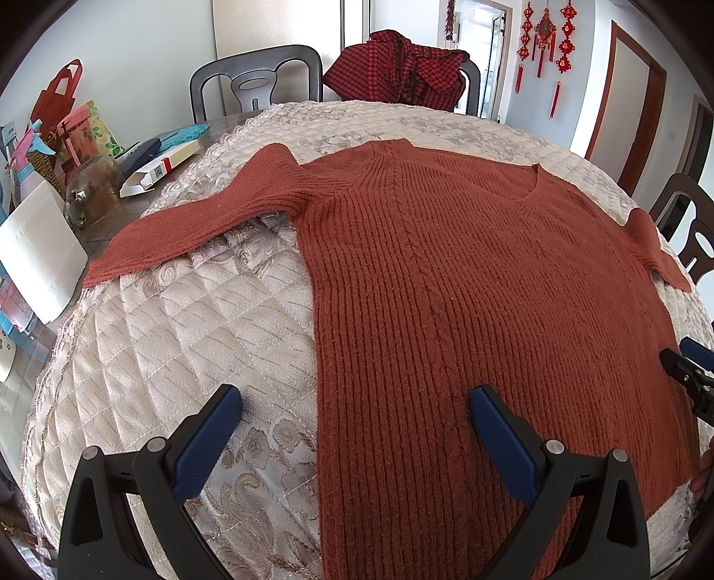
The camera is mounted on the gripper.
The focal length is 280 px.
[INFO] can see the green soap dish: No
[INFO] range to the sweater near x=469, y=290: 0.137 meters
